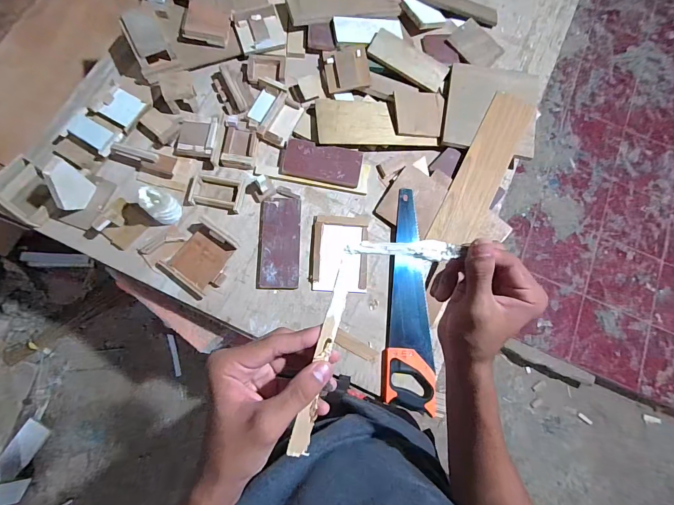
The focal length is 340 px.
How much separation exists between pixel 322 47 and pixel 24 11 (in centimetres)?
95.9

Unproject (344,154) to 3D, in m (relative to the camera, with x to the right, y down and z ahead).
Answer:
(0.020, -0.248, 0.866)

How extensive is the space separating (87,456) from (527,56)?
2156mm

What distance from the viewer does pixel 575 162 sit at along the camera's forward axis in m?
1.65

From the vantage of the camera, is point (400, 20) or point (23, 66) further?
point (23, 66)

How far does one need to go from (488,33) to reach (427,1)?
8.52 inches

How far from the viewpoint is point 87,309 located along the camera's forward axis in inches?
58.20

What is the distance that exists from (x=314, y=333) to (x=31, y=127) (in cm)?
149.0

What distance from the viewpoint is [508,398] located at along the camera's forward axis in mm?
1429

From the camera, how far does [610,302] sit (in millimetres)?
1447

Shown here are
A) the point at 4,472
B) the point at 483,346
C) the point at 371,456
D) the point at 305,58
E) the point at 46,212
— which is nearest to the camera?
the point at 483,346

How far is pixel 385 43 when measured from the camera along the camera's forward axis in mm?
922

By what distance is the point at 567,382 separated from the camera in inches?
56.20

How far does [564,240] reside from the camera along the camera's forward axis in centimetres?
151.6

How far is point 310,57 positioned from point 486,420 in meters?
0.98

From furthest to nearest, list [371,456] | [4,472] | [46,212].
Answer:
1. [4,472]
2. [46,212]
3. [371,456]

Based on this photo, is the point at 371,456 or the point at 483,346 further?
the point at 371,456

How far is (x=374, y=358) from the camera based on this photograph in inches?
31.35

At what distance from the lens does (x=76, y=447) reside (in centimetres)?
139.4

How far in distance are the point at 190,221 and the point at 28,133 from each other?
2.849ft

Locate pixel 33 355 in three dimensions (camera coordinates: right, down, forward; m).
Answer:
(-1.259, 0.426, 1.428)

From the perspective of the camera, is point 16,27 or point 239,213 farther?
point 16,27

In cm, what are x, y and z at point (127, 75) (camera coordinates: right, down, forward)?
(-54.6, -46.0, 90.1)
